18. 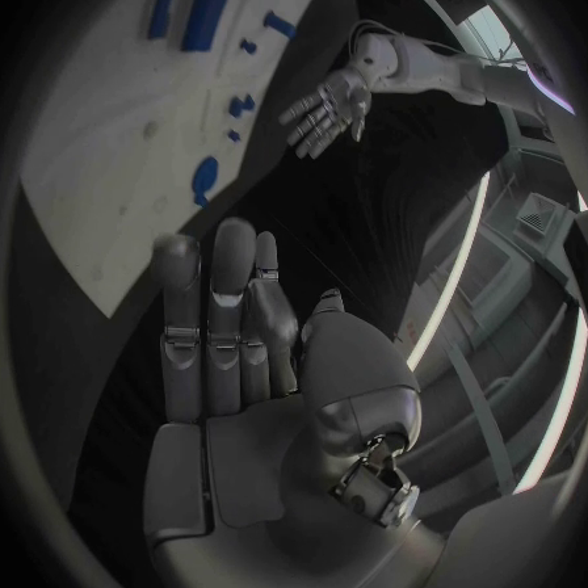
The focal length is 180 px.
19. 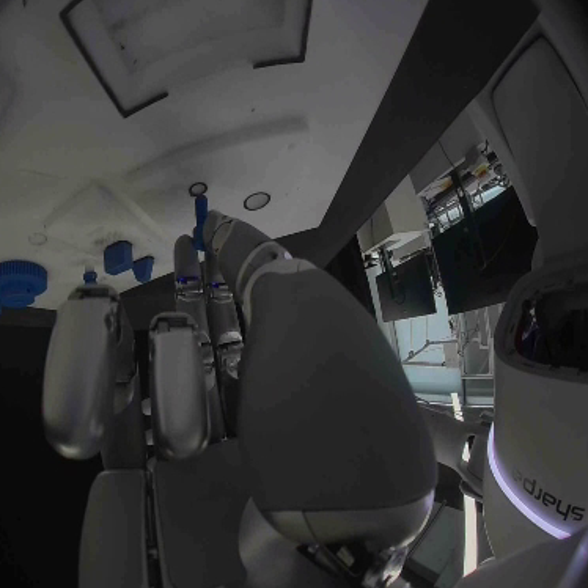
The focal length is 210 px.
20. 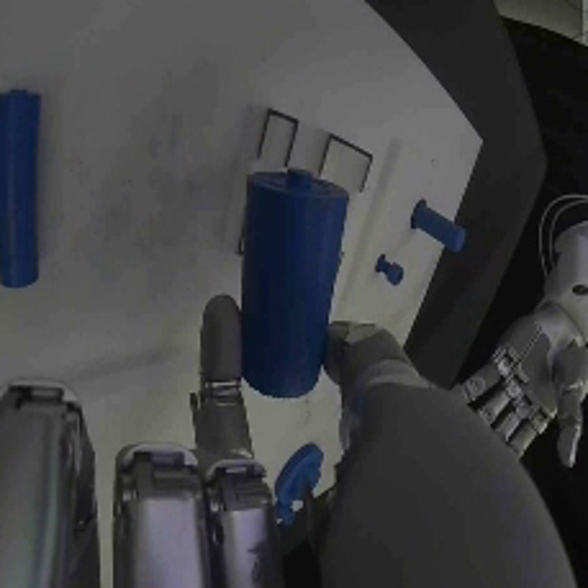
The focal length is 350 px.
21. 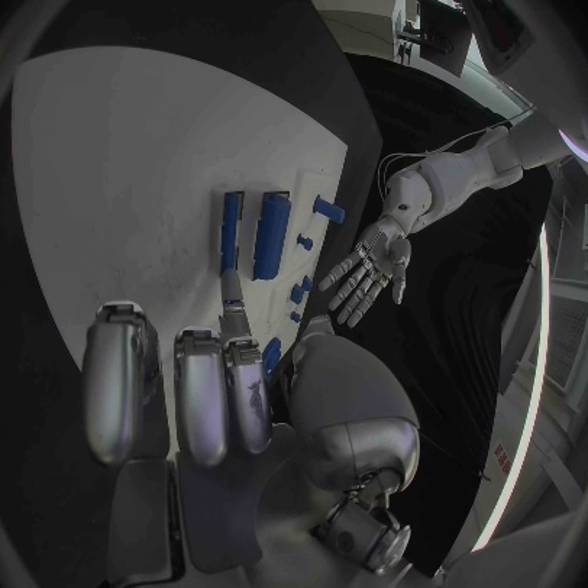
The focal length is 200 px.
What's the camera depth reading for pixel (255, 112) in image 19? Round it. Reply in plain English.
That's 9 centimetres.
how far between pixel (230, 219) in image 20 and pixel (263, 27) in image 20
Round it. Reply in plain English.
My estimate is 7 centimetres.
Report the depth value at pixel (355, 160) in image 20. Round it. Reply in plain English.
Somewhere near 19 centimetres.
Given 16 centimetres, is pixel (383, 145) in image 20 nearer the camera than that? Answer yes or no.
no
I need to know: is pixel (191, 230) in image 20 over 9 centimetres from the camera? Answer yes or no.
yes
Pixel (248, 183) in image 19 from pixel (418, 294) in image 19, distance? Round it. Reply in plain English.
Straight line: 165 centimetres.
